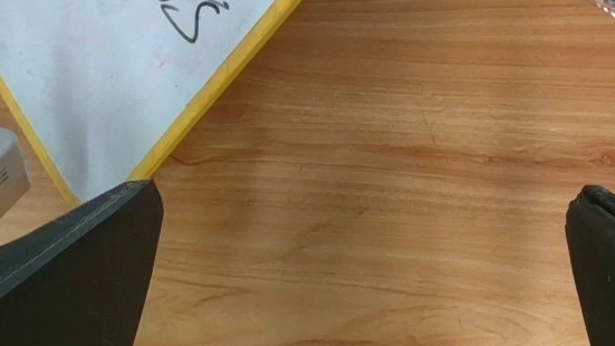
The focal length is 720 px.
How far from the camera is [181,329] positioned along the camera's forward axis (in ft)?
1.184

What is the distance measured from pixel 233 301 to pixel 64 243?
25.2cm

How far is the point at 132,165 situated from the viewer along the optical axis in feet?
1.035

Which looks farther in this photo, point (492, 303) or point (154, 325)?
point (154, 325)

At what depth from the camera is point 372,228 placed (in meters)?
0.349

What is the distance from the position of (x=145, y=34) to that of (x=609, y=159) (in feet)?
0.716

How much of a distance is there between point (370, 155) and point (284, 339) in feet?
0.318

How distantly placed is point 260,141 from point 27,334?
26.9cm

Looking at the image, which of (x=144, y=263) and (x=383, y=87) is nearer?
(x=144, y=263)

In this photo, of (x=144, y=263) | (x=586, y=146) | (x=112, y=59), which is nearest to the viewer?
(x=144, y=263)

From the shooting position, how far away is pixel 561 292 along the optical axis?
1.084 ft

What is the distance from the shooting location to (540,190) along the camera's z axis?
1.105 ft

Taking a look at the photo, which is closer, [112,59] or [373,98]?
[112,59]

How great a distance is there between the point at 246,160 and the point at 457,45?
0.393ft

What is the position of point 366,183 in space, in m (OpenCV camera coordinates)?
(0.030, 0.005, 0.352)

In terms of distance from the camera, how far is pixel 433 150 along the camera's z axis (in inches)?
13.70

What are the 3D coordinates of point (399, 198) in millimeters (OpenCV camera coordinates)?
(45, 12, 349)

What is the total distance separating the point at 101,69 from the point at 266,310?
5.37 inches

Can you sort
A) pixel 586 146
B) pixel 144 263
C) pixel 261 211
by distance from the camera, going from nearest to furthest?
pixel 144 263 → pixel 586 146 → pixel 261 211

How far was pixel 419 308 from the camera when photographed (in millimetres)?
341

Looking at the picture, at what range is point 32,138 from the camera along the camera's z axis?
14.05 inches

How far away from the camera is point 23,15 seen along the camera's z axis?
33.7 cm

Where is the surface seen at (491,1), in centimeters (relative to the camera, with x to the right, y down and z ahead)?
(9.3, -8.6, 35.0)
